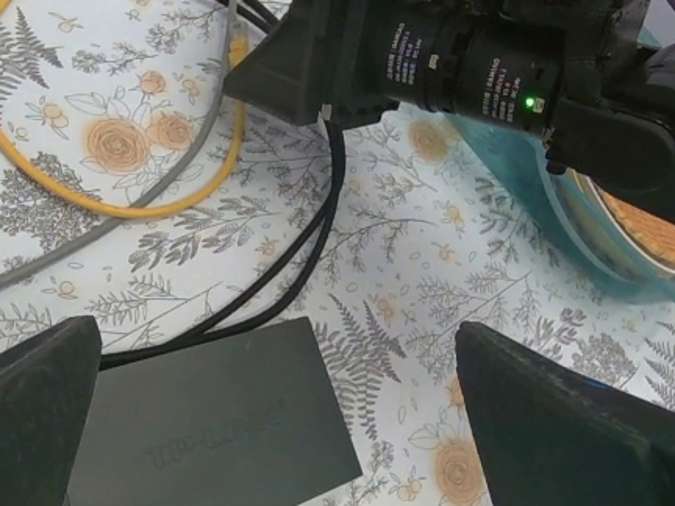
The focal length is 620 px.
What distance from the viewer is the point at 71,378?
0.415 feet

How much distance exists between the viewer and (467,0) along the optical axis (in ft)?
1.013

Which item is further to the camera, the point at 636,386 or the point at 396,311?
the point at 636,386

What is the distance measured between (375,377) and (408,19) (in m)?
0.224

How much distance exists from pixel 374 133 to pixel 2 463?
42.9cm

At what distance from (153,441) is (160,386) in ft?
0.091

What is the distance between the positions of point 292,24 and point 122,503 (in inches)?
10.62

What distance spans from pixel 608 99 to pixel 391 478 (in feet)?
0.835

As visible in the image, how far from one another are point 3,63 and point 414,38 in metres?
0.246

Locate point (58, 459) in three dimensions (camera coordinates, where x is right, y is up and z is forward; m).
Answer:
(-0.057, -0.042, 0.119)

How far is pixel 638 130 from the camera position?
0.262 metres

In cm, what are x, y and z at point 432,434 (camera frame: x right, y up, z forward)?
(6.4, -12.3, 42.0)

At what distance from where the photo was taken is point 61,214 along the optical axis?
343 mm

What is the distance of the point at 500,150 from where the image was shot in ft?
1.768

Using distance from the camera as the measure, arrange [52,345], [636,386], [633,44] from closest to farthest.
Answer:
[52,345], [633,44], [636,386]

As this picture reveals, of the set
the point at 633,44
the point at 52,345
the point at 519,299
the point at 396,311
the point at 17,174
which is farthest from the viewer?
the point at 519,299

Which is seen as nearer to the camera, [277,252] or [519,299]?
[277,252]

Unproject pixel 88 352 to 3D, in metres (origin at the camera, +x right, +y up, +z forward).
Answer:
(-0.058, -0.023, 0.139)

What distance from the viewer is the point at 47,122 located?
35.9cm

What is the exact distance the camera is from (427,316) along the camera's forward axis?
45.5cm

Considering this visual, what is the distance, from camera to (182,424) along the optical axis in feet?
1.023

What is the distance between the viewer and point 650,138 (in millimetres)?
260

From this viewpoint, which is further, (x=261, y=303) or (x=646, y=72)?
(x=261, y=303)
